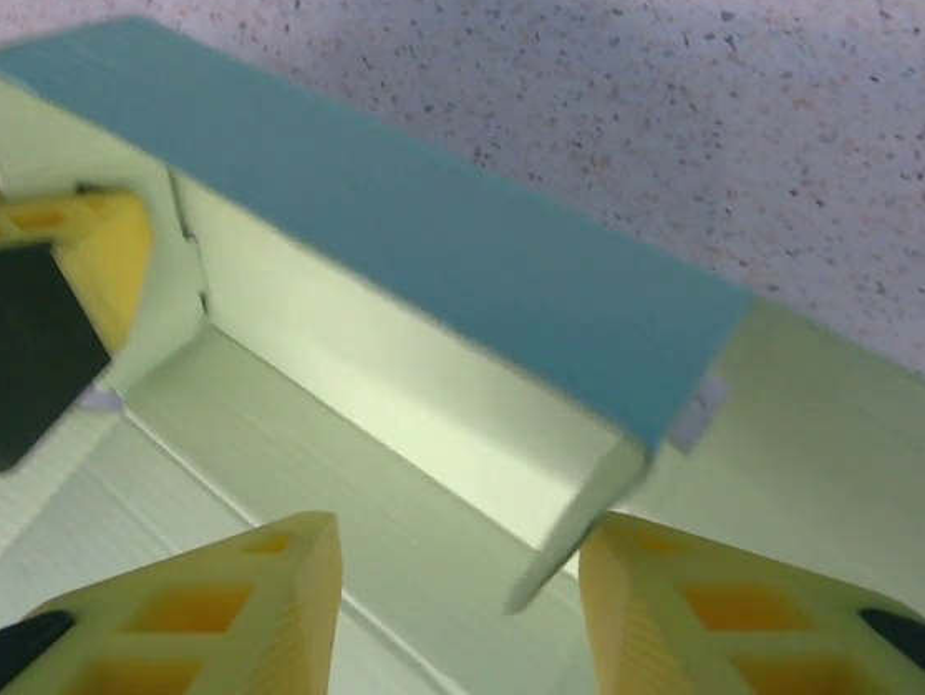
(1) The paper box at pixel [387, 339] - right of the hand or not?
Solution: No
(2) Quick one: depth of the paper box?
Solution: Roughly 16.3 cm
